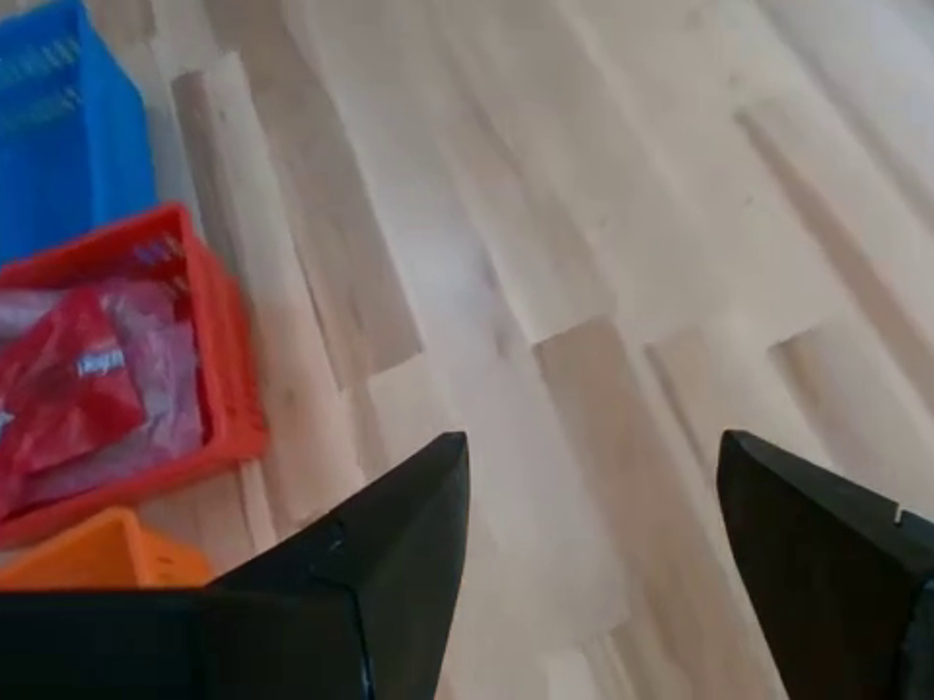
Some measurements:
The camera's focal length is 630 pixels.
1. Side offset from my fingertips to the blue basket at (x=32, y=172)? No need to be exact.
My estimate is 31 cm to the left.
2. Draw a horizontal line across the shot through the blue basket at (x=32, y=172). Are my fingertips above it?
No.
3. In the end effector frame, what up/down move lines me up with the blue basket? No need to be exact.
Shift 3 cm up to line up.
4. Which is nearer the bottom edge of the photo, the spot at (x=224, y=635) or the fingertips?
The spot at (x=224, y=635) is nearer the bottom of the photo than the fingertips.
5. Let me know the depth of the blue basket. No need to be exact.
Maybe 36 cm.
